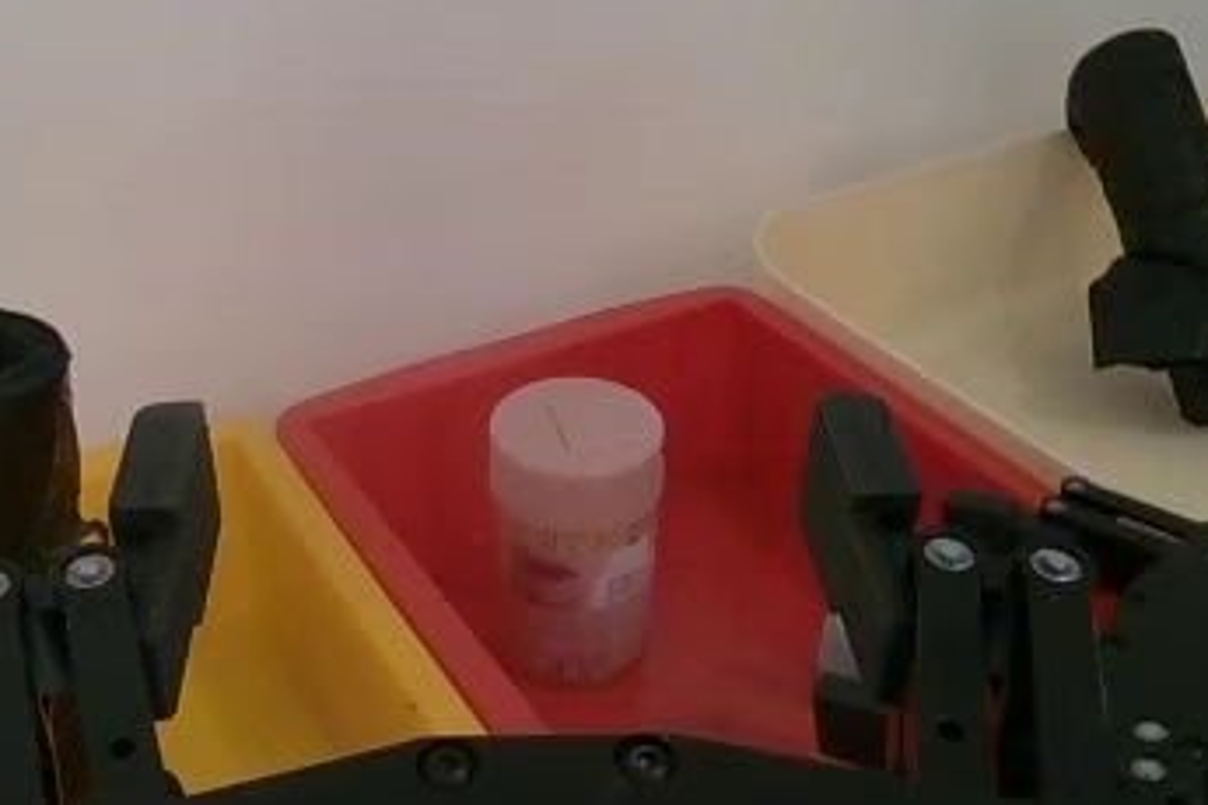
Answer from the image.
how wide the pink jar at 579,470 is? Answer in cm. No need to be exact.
Approximately 5 cm.
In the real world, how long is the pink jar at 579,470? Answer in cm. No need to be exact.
9 cm.
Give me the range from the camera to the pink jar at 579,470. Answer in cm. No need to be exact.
Approximately 39 cm.
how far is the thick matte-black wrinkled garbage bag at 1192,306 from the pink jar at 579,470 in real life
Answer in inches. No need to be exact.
Estimated: 10 in.
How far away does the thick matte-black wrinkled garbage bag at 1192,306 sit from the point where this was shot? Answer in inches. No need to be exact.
Approximately 20 in.
